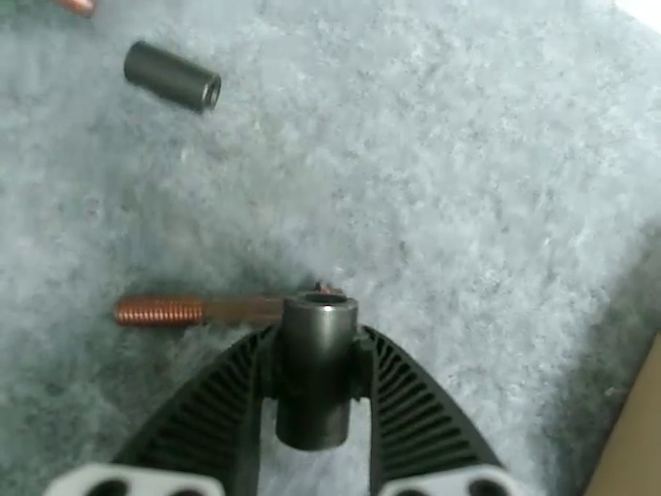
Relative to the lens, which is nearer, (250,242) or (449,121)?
(250,242)

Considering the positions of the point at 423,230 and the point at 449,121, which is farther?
the point at 449,121

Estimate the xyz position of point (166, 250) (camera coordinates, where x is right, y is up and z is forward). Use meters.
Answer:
(-0.061, -0.001, 0.162)

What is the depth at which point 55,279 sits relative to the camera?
0.147 meters

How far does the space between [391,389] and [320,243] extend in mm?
87

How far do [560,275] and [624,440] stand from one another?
0.070m

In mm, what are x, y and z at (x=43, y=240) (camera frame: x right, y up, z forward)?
(-97, 3, 152)

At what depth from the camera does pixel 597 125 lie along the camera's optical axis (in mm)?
264

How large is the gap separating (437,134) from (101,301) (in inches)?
6.34

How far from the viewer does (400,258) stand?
0.185 m

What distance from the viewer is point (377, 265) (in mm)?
181

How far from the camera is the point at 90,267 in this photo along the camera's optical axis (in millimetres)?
152

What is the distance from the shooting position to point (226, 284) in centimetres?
16.2

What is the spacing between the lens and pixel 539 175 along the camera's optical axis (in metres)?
0.232

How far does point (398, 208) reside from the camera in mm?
197

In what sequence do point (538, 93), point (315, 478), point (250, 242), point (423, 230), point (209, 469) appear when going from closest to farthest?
point (209, 469)
point (315, 478)
point (250, 242)
point (423, 230)
point (538, 93)

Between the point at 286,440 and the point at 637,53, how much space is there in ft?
1.117

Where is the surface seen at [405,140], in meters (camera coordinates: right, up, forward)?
(0.029, 0.051, 0.218)

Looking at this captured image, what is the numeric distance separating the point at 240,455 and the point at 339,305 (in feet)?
0.150

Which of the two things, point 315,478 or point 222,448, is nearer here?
point 222,448

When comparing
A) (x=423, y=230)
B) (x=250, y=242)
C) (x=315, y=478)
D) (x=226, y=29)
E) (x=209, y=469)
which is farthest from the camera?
(x=226, y=29)

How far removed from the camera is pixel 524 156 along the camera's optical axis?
235mm

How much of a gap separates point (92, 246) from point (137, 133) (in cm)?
5.0
